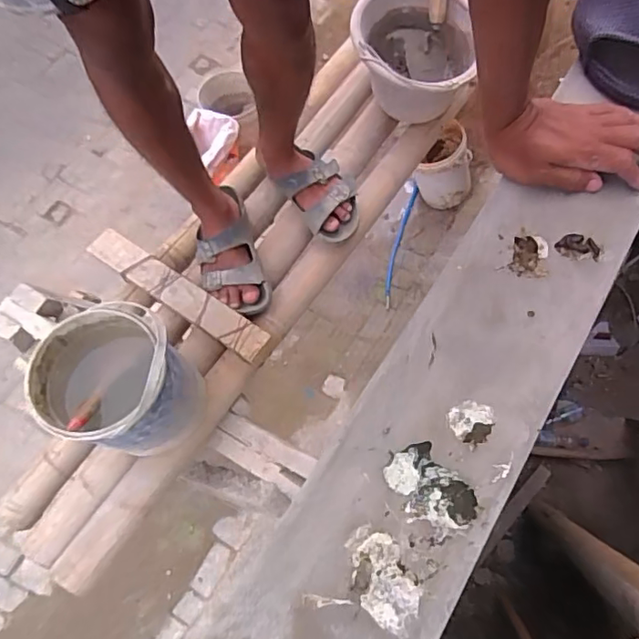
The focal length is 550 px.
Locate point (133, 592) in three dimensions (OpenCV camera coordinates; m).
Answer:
(-0.653, 1.002, 2.121)

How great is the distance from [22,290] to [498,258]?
0.942 m

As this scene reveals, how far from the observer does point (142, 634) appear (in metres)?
2.063

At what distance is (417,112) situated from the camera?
1.081 metres

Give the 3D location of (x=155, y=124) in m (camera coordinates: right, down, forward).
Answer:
(-0.195, -0.242, 0.749)

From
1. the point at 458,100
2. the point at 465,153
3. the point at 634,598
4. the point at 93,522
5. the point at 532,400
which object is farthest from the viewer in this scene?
the point at 465,153

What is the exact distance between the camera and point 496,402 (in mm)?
403

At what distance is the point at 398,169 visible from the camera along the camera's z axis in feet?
3.468

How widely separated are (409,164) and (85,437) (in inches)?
28.34

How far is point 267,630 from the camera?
1.192 feet

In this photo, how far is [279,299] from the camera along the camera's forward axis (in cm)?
99.9

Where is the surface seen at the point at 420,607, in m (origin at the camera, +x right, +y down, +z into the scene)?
(0.069, 0.193, 0.353)

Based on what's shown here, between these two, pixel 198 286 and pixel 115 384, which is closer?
pixel 115 384

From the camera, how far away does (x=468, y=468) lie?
1.264 ft

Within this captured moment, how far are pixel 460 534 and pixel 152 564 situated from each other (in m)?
2.053

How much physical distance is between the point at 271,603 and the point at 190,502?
2.007 metres

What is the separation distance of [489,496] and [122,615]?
2.176 m

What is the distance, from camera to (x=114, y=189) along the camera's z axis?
2.740 metres

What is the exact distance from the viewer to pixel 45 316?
3.687 ft

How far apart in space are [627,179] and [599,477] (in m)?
1.649

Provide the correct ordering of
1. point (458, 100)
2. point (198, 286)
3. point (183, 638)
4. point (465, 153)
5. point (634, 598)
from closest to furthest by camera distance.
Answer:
point (634, 598), point (198, 286), point (458, 100), point (183, 638), point (465, 153)

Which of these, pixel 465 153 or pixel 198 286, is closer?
pixel 198 286

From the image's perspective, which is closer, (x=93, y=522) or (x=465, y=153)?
(x=93, y=522)
